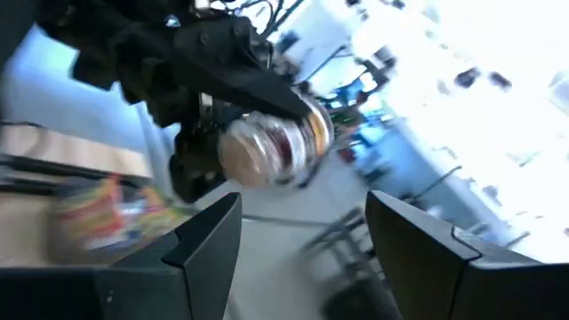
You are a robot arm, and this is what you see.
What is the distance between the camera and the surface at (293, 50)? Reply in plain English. Along the camera's viewing axis, the surface at (293, 50) is 4875 mm out.
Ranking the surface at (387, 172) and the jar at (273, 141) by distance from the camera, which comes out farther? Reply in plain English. For the surface at (387, 172) versus the jar at (273, 141), the deeper object is the surface at (387, 172).
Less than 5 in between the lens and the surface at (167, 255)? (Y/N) Y
